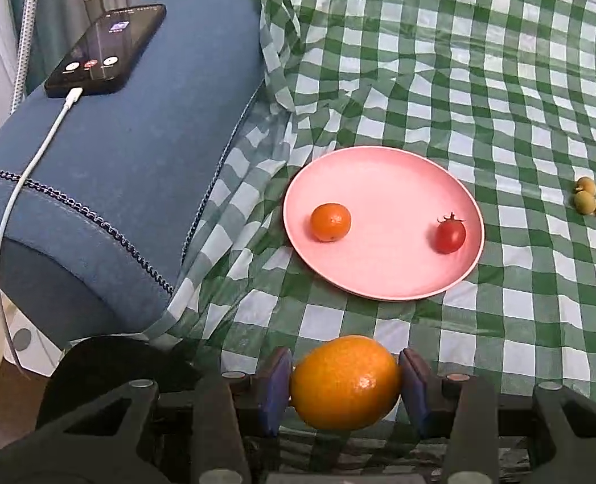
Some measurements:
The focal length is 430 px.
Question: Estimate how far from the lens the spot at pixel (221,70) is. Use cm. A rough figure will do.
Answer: 41 cm, roughly.

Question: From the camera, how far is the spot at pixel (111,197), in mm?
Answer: I'd say 270 mm.

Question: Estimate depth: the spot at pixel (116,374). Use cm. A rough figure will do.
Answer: It's about 27 cm away.

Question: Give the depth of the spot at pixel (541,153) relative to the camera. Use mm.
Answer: 502 mm.

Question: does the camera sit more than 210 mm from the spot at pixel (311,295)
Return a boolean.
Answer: True

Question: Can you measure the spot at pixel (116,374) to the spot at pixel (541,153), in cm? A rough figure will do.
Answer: It's about 56 cm.

